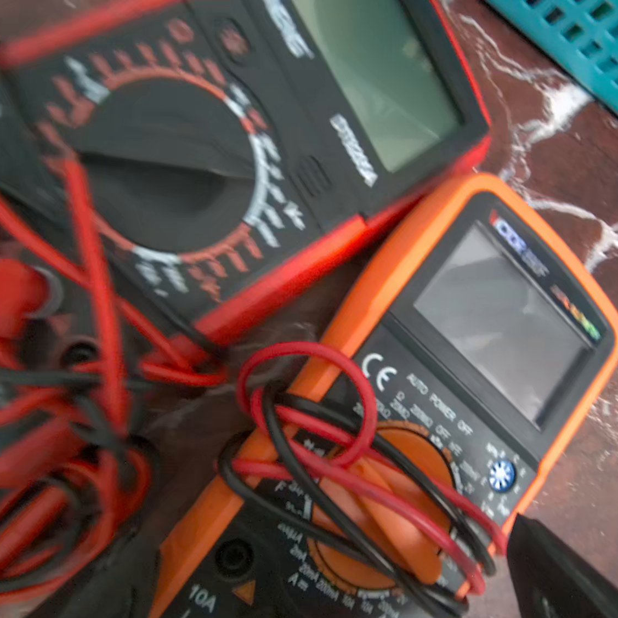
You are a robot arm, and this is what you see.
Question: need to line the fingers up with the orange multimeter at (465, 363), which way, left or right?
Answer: Right

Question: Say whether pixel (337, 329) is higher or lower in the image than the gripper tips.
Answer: Higher

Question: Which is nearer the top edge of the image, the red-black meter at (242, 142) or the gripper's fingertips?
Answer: The red-black meter at (242, 142)

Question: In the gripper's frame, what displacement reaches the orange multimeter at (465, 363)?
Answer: Right 1.5 inches / up 1.2 inches / forward 1.2 inches

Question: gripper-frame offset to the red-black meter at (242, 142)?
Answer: Left 1.0 inches / up 3.3 inches / forward 2.0 inches

